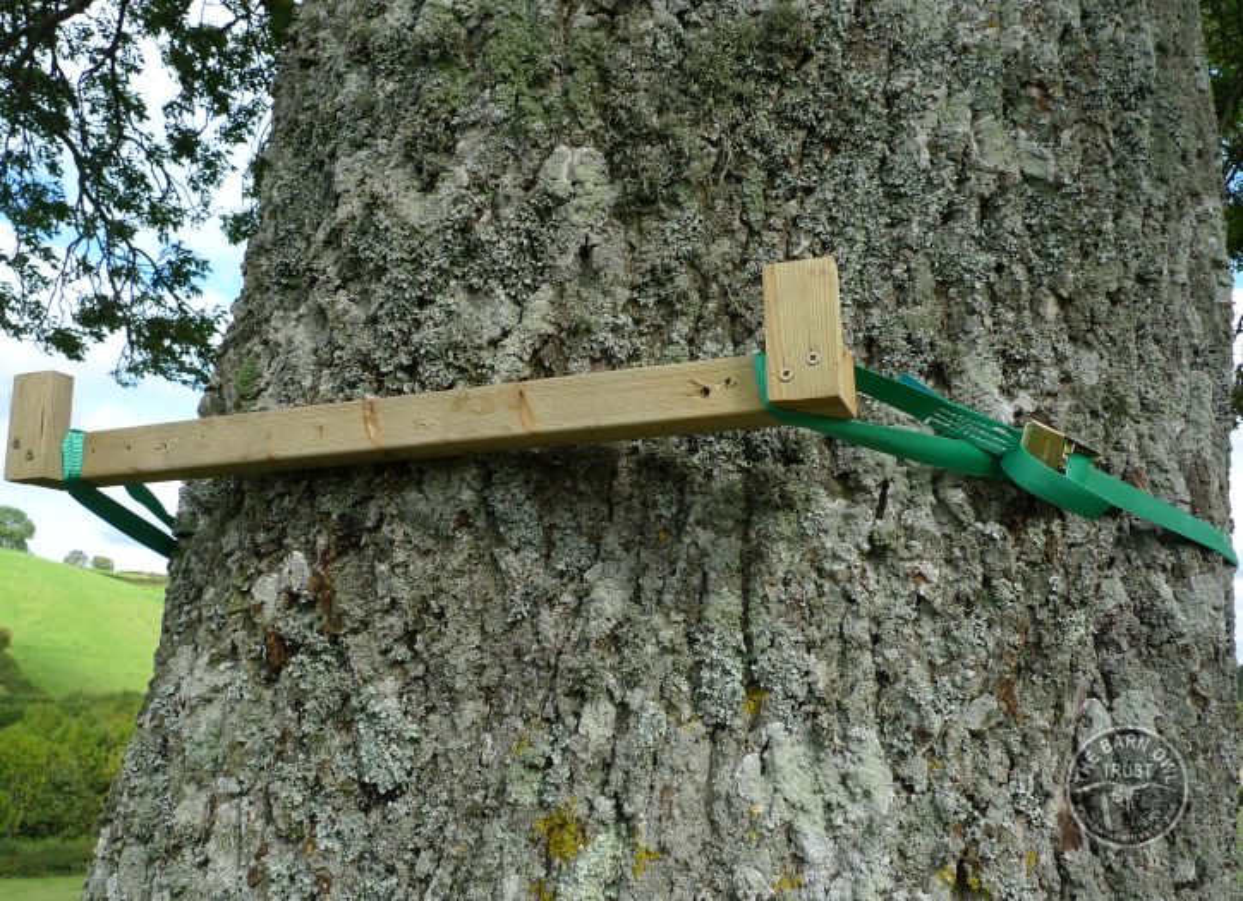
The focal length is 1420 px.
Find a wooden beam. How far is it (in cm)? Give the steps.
Pixel: (466, 411)
Edges: (6, 465), (850, 362)
Apparent size = sqrt((850 - 6)^2 + (465 - 362)^2) = 850 px
Actual size ≈ 56.5 cm
Distance from the camera = focal length * actual size / apparent size = 1420 * 56.5 / 850 = 94.4 cm
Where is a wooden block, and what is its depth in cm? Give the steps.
Pixel: (807, 338)
Edges: (794, 261), (821, 414)
Apparent size = sqrt((821 - 794)^2 + (414 - 261)^2) = 155 px
Actual size ≈ 9.6 cm
Distance from the camera = focal length * actual size / apparent size = 1420 * 9.6 / 155 = 87.9 cm
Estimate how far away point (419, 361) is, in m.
1.02
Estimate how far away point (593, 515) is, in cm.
97.0
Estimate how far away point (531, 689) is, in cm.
94.0
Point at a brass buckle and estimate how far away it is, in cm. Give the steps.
Pixel: (1051, 445)
Edges: (1024, 435), (1096, 455)
Apparent size = sqrt((1096 - 1024)^2 + (455 - 435)^2) = 75 px
Actual size ≈ 5.1 cm
Distance from the camera = focal length * actual size / apparent size = 1420 * 5.1 / 75 = 96.6 cm
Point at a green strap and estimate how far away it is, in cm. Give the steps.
Pixel: (993, 450)
Edges: (756, 371), (1233, 550)
Apparent size = sqrt((1233 - 756)^2 + (550 - 371)^2) = 509 px
Actual size ≈ 34.0 cm
Distance from the camera = focal length * actual size / apparent size = 1420 * 34.0 / 509 = 94.9 cm
